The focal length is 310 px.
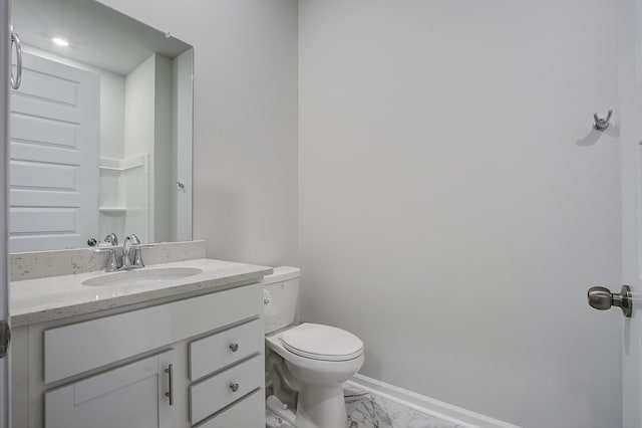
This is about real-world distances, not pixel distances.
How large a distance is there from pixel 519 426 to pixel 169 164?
6.71 feet

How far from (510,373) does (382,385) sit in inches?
27.1

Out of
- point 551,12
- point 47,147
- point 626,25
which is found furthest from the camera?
point 551,12

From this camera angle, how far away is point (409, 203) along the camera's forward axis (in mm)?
1717

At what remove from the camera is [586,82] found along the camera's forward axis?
1282 mm

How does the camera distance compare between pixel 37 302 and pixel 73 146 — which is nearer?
pixel 37 302

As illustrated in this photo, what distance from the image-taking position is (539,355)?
4.52 feet

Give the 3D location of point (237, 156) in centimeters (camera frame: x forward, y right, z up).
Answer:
(176, -48, 33)

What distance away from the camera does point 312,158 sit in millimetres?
2119

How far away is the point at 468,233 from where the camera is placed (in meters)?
1.54

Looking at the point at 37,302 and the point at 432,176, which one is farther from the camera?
the point at 432,176

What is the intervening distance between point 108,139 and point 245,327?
0.95 meters

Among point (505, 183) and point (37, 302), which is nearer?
point (37, 302)

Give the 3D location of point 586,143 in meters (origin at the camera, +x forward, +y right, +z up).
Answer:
(1.28, 1.11, 0.30)

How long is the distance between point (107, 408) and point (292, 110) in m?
1.85

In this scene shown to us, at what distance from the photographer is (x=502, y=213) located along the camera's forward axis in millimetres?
1461

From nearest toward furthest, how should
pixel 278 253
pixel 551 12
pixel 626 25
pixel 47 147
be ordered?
pixel 626 25, pixel 47 147, pixel 551 12, pixel 278 253

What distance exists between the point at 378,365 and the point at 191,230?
4.35ft

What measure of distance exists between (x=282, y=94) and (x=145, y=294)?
159 cm

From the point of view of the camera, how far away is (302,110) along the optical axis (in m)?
2.17

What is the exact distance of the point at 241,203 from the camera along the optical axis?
1.79 metres

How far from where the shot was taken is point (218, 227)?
1664 mm

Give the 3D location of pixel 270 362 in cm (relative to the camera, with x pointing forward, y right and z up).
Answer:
(179, -29, -86)
